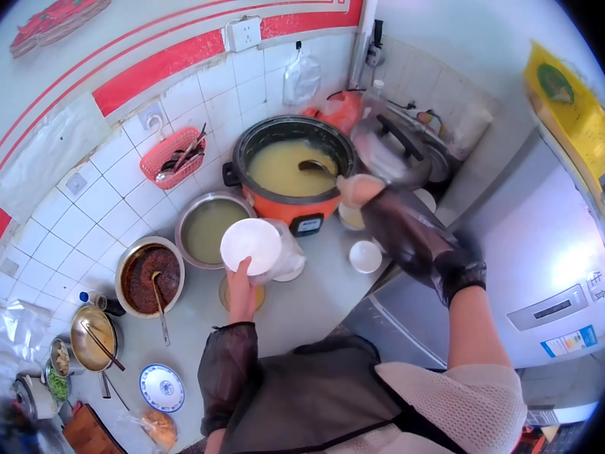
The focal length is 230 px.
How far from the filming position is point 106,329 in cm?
54.7

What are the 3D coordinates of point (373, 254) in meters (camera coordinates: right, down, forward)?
(0.242, 0.092, 0.762)

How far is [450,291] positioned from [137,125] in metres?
0.71

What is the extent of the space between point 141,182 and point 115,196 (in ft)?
0.29

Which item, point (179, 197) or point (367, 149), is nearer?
point (179, 197)

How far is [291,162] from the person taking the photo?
29.70 inches

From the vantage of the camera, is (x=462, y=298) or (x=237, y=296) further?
(x=237, y=296)

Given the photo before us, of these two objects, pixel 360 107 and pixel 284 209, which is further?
pixel 360 107

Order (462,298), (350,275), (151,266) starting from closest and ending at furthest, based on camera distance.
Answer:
(462,298) → (151,266) → (350,275)

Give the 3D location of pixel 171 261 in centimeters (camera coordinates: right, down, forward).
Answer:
(-41.0, 10.7, 64.0)

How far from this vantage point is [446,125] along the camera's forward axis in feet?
2.38

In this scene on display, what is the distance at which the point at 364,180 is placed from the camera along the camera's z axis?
422mm

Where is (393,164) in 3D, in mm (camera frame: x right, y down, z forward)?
(332, -226, 774)

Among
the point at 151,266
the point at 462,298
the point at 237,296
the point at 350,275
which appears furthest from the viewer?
the point at 350,275

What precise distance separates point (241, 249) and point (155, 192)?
1.146 feet

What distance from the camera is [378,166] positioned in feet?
2.62

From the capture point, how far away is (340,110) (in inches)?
33.49

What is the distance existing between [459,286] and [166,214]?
80.2 centimetres

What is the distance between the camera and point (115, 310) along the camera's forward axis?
1.902 ft

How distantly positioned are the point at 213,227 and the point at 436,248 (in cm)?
66.3

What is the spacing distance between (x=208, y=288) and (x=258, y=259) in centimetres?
32.9

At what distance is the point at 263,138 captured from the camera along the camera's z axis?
30.00 inches

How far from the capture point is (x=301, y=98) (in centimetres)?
74.1
